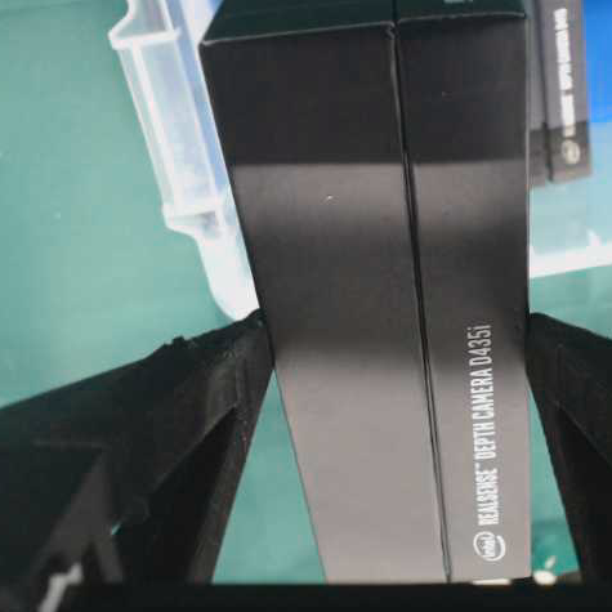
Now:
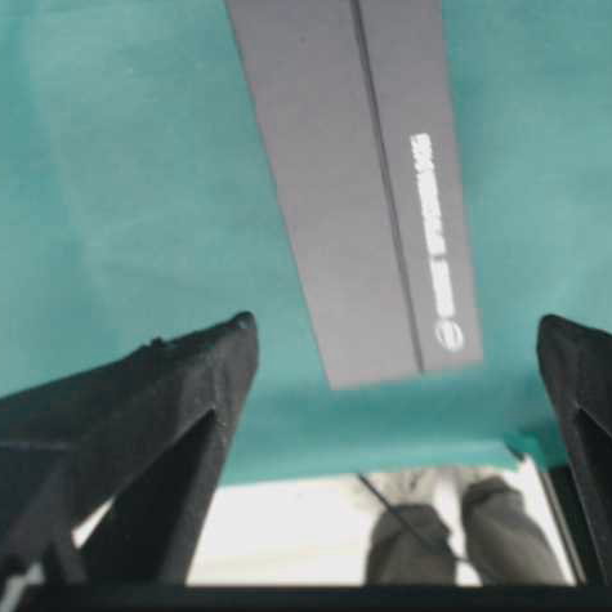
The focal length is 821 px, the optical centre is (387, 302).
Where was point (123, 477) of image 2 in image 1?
on the gripper
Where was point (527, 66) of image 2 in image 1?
hidden
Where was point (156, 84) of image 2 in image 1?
hidden
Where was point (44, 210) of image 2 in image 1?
hidden
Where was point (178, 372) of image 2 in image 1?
on the gripper
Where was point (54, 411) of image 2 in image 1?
on the gripper
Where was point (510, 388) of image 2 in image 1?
hidden
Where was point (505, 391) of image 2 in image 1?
hidden
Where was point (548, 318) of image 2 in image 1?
on the gripper
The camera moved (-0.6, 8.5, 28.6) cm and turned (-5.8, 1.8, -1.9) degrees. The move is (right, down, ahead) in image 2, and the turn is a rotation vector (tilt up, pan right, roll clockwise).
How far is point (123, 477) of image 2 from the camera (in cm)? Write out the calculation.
Match in image 1: it moves with the camera, so can't triangulate
Estimated depth ≈ 10.7 cm
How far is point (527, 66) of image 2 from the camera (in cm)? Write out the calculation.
Match in image 1: hidden, so can't triangulate
Estimated depth ≈ 30.3 cm
